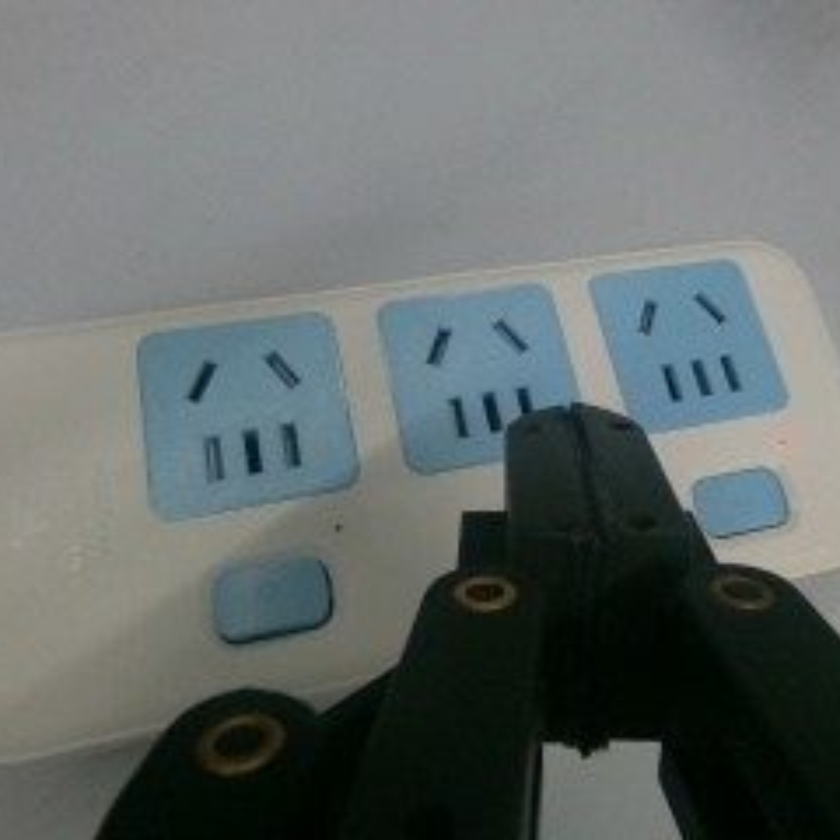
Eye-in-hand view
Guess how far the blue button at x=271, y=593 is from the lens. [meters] Approximately 0.121m.
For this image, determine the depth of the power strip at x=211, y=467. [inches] Approximately 5.0in.
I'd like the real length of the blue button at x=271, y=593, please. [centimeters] Approximately 1.8cm.
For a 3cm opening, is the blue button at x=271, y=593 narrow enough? Yes.
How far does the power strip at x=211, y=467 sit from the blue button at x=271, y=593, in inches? Approximately 0.9in.
